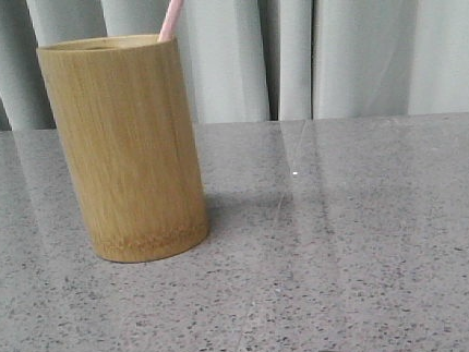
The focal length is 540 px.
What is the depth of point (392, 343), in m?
0.253
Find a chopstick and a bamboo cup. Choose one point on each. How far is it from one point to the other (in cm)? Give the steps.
Chopstick: pixel (170, 17), depth ≈ 31.3 cm
Bamboo cup: pixel (129, 148), depth ≈ 30.7 cm
Offset across the image ≈ 8.0 cm
Depth offset = 31.3 − 30.7 = 0.6 cm
Total distance = √(offset across the image² + depth offset²) = √(8.0² + 0.6²) = 8.0 cm
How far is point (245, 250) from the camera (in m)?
0.350
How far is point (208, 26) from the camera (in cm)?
63.1
